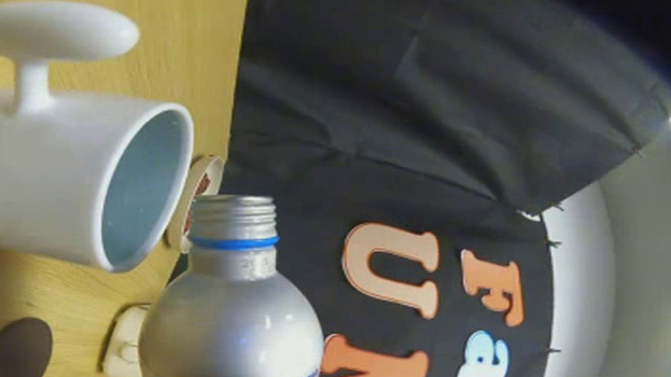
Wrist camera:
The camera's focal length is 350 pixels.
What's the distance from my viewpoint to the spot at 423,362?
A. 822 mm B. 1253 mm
A
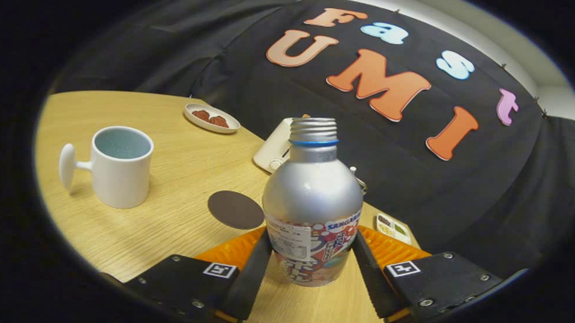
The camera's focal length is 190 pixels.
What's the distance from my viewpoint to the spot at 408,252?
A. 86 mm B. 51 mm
A
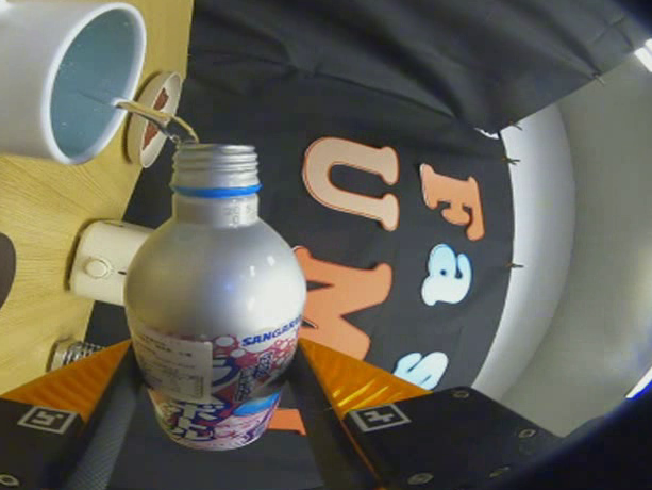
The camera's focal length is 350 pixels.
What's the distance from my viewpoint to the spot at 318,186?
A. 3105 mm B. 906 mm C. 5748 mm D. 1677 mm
B
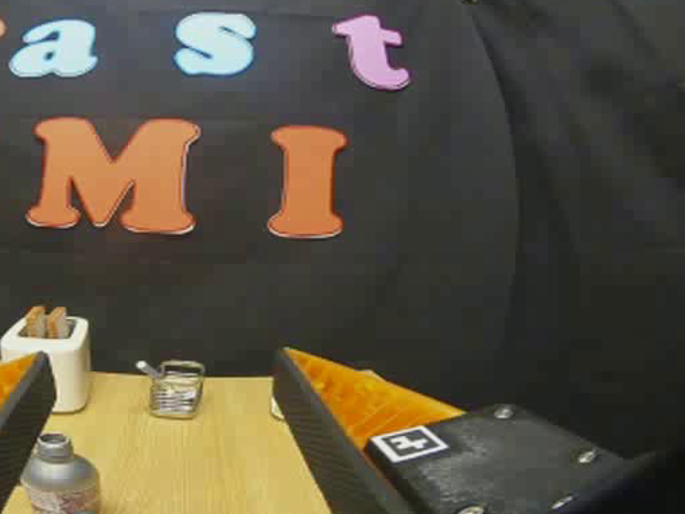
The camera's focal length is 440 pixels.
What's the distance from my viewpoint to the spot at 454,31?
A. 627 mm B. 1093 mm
B
